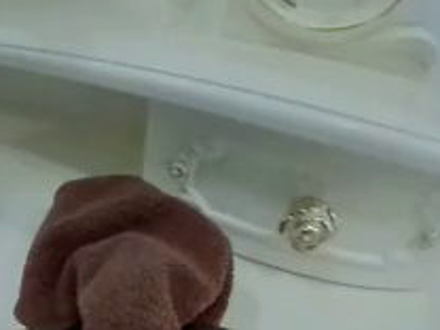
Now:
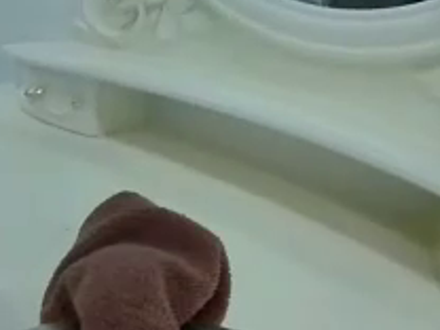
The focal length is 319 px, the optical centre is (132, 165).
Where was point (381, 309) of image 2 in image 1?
[21, 236]
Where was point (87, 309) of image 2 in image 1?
on the gripper
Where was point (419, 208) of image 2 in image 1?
[150, 111]
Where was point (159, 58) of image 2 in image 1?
out of view
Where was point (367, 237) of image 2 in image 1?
[74, 156]
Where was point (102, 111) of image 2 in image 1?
out of view
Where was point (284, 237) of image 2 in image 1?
out of view
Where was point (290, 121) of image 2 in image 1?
out of view
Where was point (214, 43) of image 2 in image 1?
out of view
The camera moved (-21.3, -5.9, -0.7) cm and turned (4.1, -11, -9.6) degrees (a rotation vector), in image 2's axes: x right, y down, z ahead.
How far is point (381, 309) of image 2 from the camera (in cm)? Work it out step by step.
Same point in image 1: (21, 236)
Lens distortion: too large to triangulate
Depth by eye ≈ 18.4 cm
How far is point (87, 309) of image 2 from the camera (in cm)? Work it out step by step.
Same point in image 1: it moves with the camera, so can't triangulate
Depth by eye ≈ 9.3 cm
